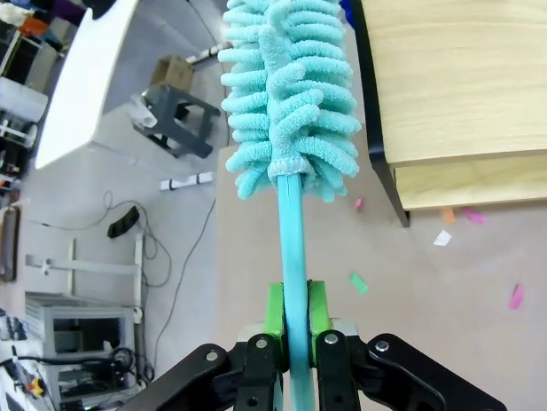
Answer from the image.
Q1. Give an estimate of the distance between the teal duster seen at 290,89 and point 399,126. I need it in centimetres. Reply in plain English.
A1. Taking depth into account, the teal duster seen at 290,89 and point 399,126 are 12.9 centimetres apart.

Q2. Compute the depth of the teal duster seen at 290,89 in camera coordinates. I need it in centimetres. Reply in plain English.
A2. The teal duster seen at 290,89 is at a depth of 12.4 centimetres.

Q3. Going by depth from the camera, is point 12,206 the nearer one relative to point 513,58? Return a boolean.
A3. False

